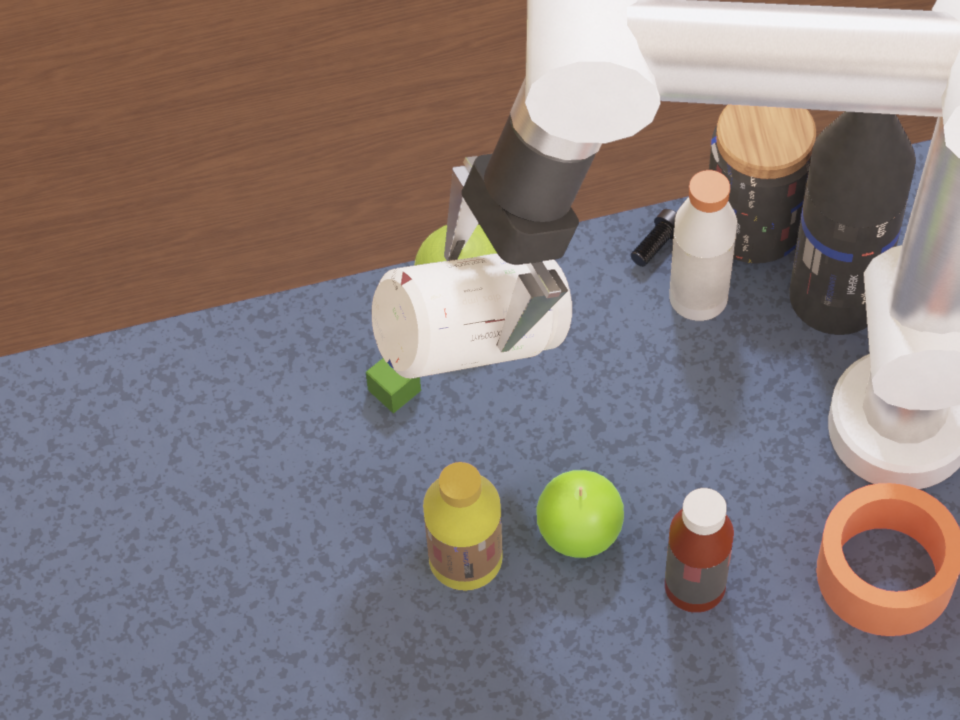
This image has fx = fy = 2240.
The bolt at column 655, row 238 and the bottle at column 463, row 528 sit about 0.34 meters from each other.
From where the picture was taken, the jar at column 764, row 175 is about 1.72 meters away.
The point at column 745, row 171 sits 1.73 meters from the camera.
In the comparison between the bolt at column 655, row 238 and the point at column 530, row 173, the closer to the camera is the point at column 530, row 173.
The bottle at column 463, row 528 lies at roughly 1.61 meters from the camera.
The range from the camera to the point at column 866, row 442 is 1.70 meters.
